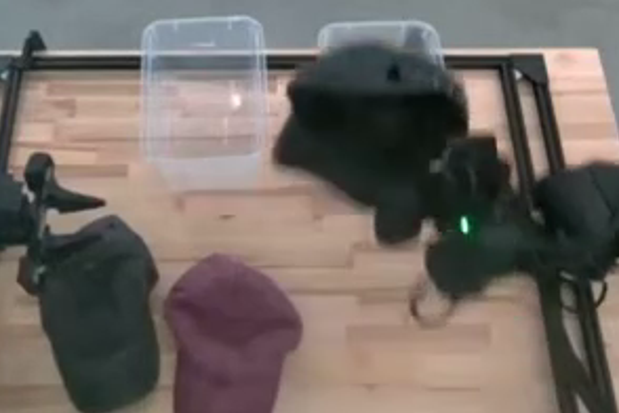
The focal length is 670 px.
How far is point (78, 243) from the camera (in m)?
0.863
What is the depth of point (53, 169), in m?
0.933
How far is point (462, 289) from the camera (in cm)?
60.2
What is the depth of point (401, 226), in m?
0.687
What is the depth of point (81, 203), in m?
0.893
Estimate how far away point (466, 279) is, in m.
0.596
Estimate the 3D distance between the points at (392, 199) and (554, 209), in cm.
15.0
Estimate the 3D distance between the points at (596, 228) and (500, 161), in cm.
18.5
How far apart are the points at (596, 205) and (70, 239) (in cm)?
60.0
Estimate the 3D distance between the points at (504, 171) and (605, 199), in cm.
16.5
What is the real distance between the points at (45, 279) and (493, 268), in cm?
55.5
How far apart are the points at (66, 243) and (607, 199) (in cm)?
61.1
